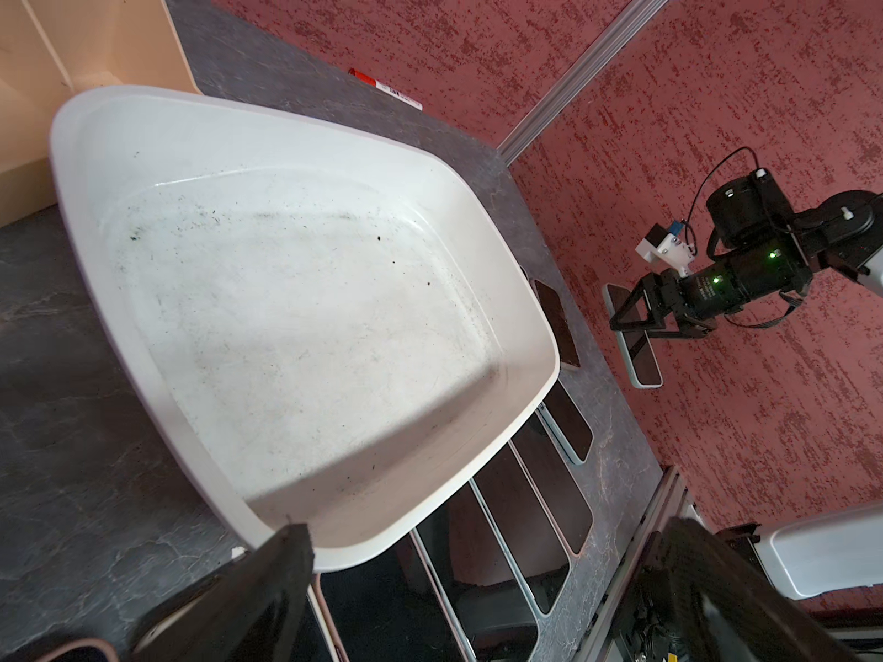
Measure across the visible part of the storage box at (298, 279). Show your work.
Physical size: about 27.5 cm
Opposite edges: (191, 94), (433, 510)
Size in the image = sqrt((433 - 191)^2 + (510 - 94)^2) = 481 px
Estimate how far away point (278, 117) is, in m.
0.267
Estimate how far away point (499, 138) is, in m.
0.839
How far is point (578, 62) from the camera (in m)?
0.745
